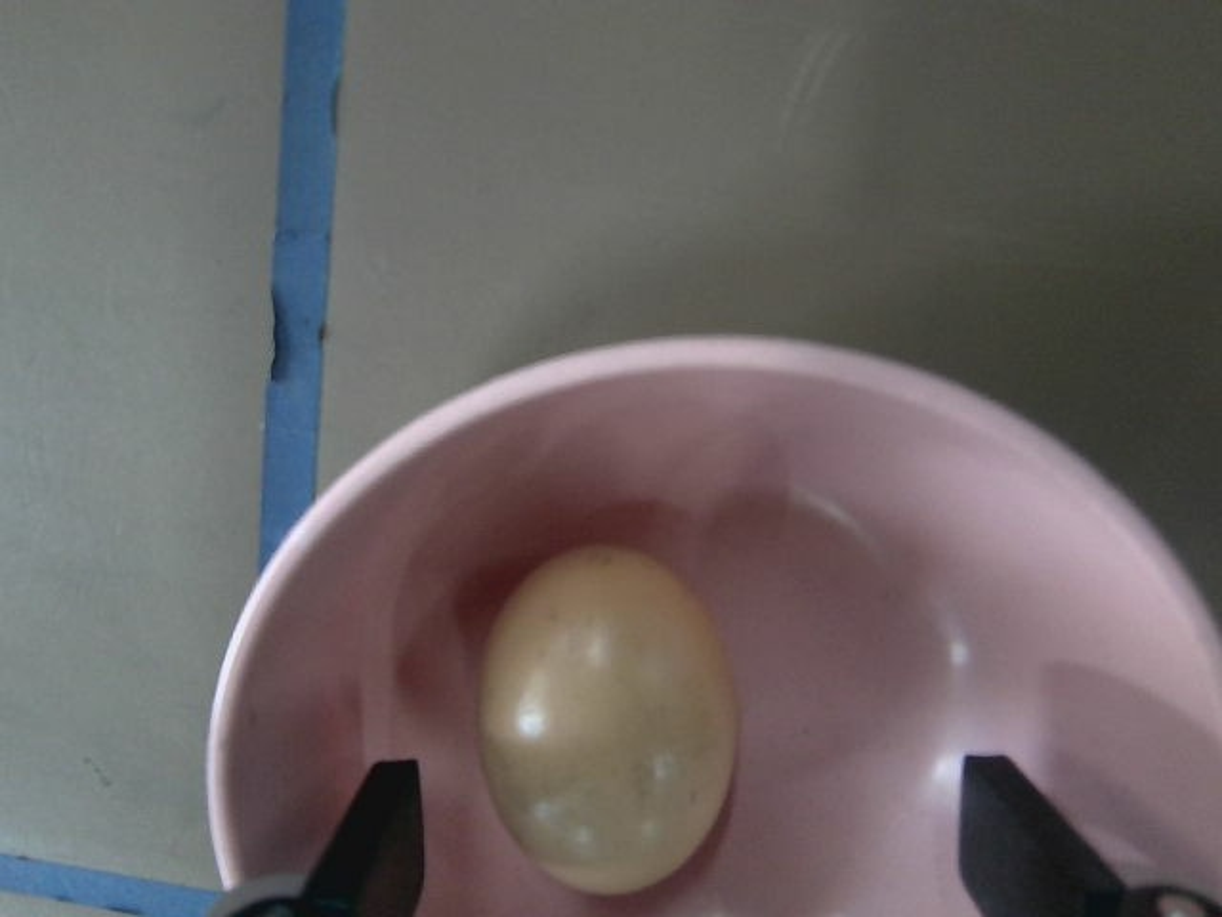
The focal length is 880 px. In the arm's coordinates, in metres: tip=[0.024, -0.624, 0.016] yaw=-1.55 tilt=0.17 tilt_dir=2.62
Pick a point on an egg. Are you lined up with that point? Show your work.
Egg: at (608, 705)
Where the gripper would land: (684, 778)
Gap right in the image ≈ -0.011 m
Gap up in the image ≈ 0.024 m
Image right, in the arm's axes = (cos(yaw), sin(yaw)) = (cos(-1.55), sin(-1.55)) = (0.021, -1.000)
Image up, in the arm's axes = (-sin(yaw), cos(yaw)) = (1.000, 0.021)
Move = gap right × image right + gap up × image up = -0.011 × (0.021, -1.000) + 0.024 × (1.000, 0.021) = (0.024, 0.012) m
New position = tip + move = (0.024, -0.624) + (0.024, 0.012) = (0.048, -0.612) m
Length of the move = √(0.024² + 0.012²) = 0.027 m
Lined up (within 0.02 m)? 0.027 ≥ 0.02, so no
